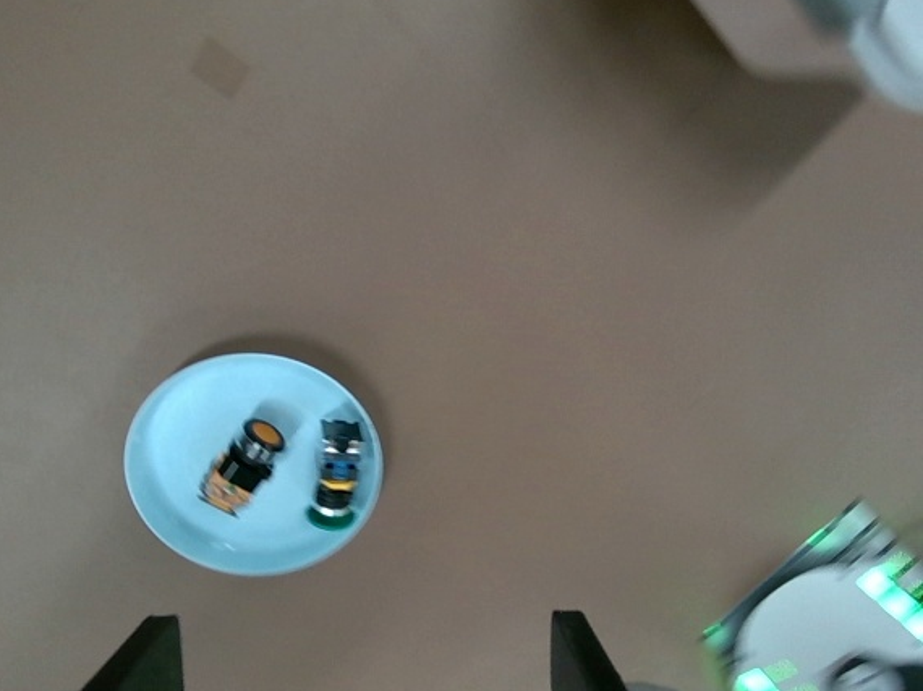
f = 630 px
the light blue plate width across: 187 millimeters.
